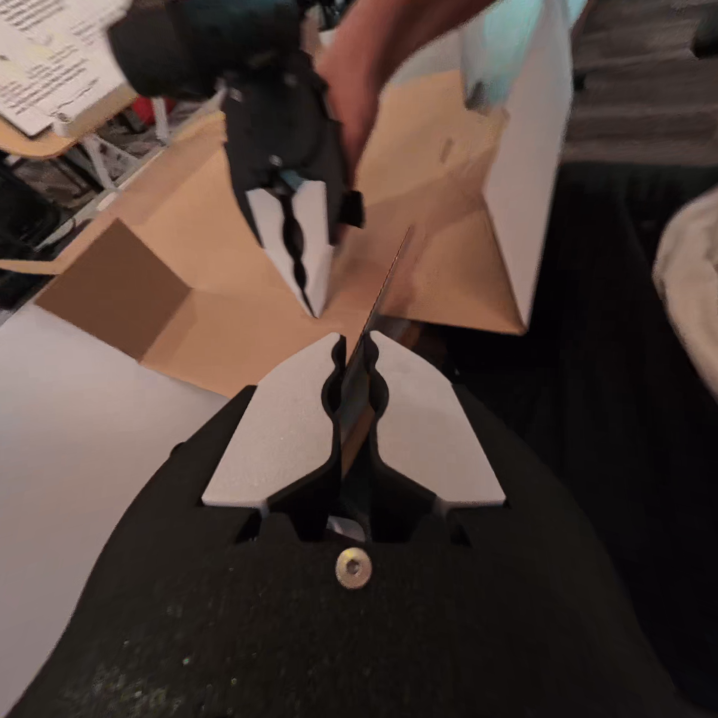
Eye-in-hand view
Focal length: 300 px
From where the camera is, is the box at [217, 248] the more distant one compared to the surface at [271, 651]? True or false? true
camera to the white table at [70, 388] distance pls
(in centimetres) 32.0
Roughly how far is the white table at [70, 388] from the box at [217, 248] in the actual scene? (in centimetres) 21.9
Need to know if the surface at [427, 94] is further from the camera than the surface at [617, 450]. True or false? true
which one is more distant the surface at [467, 281] or the surface at [404, 437] surface at [467, 281]
Calculate the distance from the surface at [467, 281] to the surface at [271, 651]. (in centimetres) 23.9
